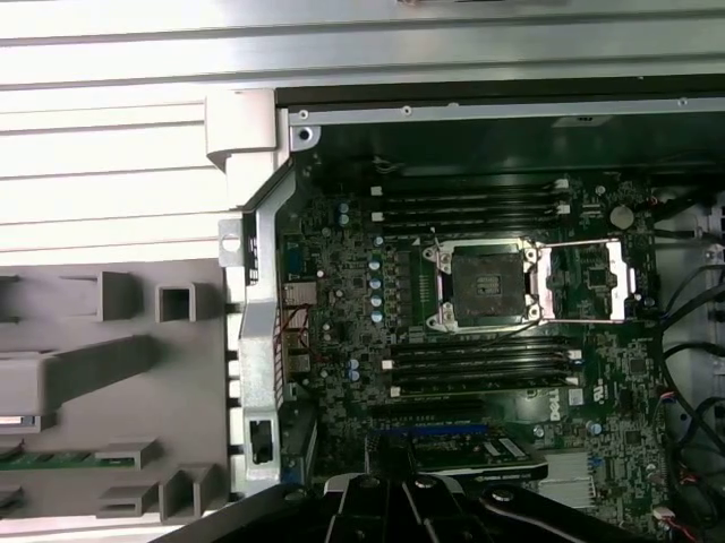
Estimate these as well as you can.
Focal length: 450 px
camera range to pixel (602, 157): 334 mm
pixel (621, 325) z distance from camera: 369 mm
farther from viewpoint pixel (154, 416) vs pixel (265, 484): pixel (154, 416)
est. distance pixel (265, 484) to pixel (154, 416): 205 mm
